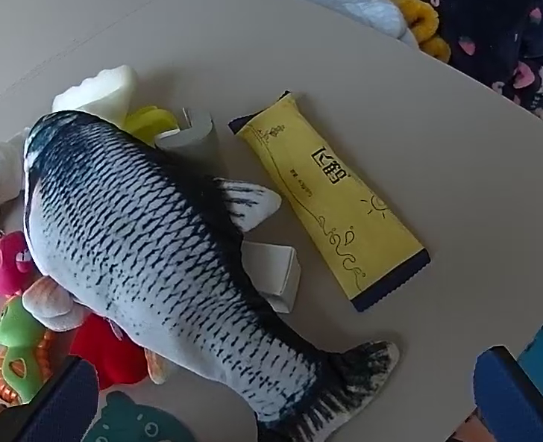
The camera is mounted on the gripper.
**Question:** ok so the point at (297, 383) and the point at (400, 134), which one is further away from the camera in this shot
**Answer:** the point at (400, 134)

**Question:** From the camera's point of view, which is nearer: the point at (324, 425) or the point at (406, 58)?
**Answer:** the point at (324, 425)

**Question:** how much further is the point at (421, 309) than the point at (162, 249) from the cam
Answer in m.
**Answer:** 0.033 m

**Question:** How far is the point at (160, 397) from me, looking through this camera, in m?
**Answer:** 0.222 m

**Question:** What's the distance between the point at (162, 249) and the point at (406, 58), in m?
**Answer:** 0.242 m

**Question:** Give an estimate of the distance between the point at (297, 383) and the point at (324, 425). Answer in m.
**Answer:** 0.024 m

